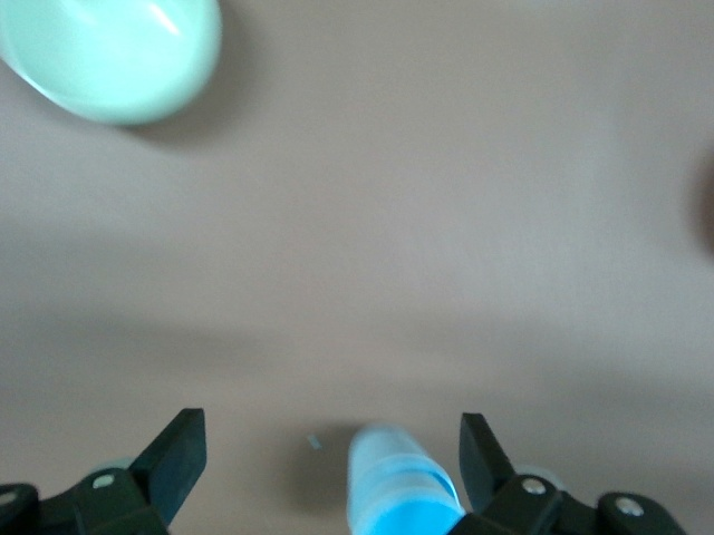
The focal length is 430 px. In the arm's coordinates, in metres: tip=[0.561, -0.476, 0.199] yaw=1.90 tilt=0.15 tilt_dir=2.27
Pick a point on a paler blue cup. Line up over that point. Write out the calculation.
Paler blue cup: at (399, 493)
Spot straight below the gripper: (315, 339)
Offset right in the image ≈ 0.048 m
Offset up in the image ≈ -0.083 m
Image right, in the arm's axes = (cos(yaw), sin(yaw)) = (cos(1.90), sin(1.90)) = (-0.323, 0.946)
Image up, in the arm's axes = (-sin(yaw), cos(yaw)) = (-0.946, -0.323)
Move = offset right × image right + offset up × image up = 0.048 × (-0.323, 0.946) + (-0.083) × (-0.946, -0.323) = (0.063, 0.072) m
New position = tip + move = (0.561, -0.476) + (0.063, 0.072) = (0.624, -0.404) m
Distance to move = √(0.063² + 0.072²) = 0.096 m
Lined up already (within 0.02 m)? 0.096 ≥ 0.02, so no
